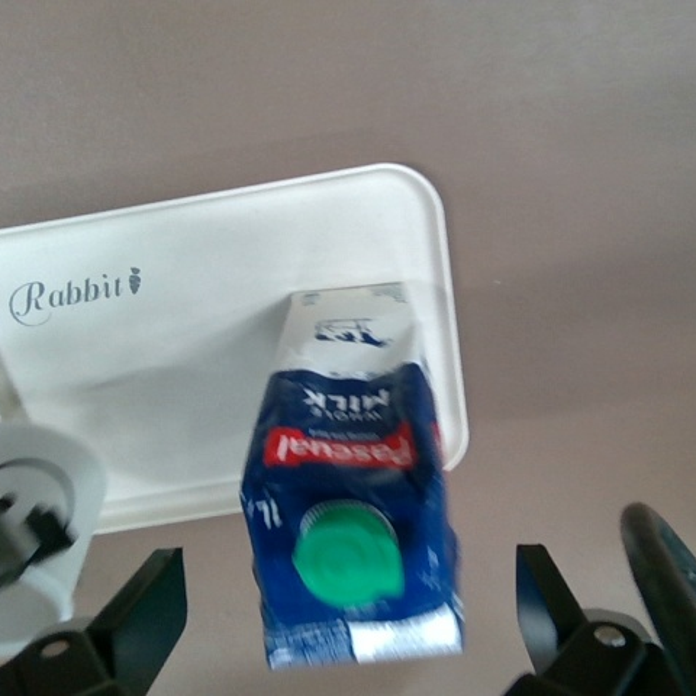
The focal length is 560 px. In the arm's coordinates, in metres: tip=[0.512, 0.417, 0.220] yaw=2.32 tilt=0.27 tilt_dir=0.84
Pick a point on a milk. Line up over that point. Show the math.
Milk: at (348, 508)
Going straight down, the gripper lands at: (351, 524)
Offset right in the picture ≈ -0.001 m
Offset up in the picture ≈ 0.001 m
Picture right, in the arm's axes = (cos(yaw), sin(yaw)) = (cos(2.32), sin(2.32)) = (-0.681, 0.732)
Picture up, in the arm's axes = (-sin(yaw), cos(yaw)) = (-0.732, -0.681)
Move = offset right * picture right + offset up * picture up = -0.001 * (-0.681, 0.732) + 0.001 * (-0.732, -0.681) = (0.000, -0.001) m
New position = tip + move = (0.512, 0.417) + (0.000, -0.001) = (0.512, 0.416) m
Length of the move = sqrt(0.000^2 + (-0.001)^2) = 0.001 m
Already lined up (within 0.02 m)? 0.001 < 0.02, so yes
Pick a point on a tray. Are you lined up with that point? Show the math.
Tray: at (183, 364)
Going straight down, the gripper lands at: (351, 524)
Offset right in the picture ≈ -0.117 m
Offset up in the picture ≈ -0.030 m, ignoring height (the point only appears above the landing spot because of the viewpoint)
Picture right, in the arm's axes = (cos(yaw), sin(yaw)) = (cos(2.32), sin(2.32)) = (-0.681, 0.732)
Picture up, in the arm's axes = (-sin(yaw), cos(yaw)) = (-0.732, -0.681)
Move = offset right * picture right + offset up * picture up = -0.117 * (-0.681, 0.732) + (-0.030) * (-0.732, -0.681) = (0.102, -0.065) m
New position = tip + move = (0.512, 0.417) + (0.102, -0.065) = (0.614, 0.352) m
Length of the move = sqrt(0.102^2 + (-0.065)^2) = 0.121 m
Lined up (within 0.02 m)? 0.121 >= 0.02, so no
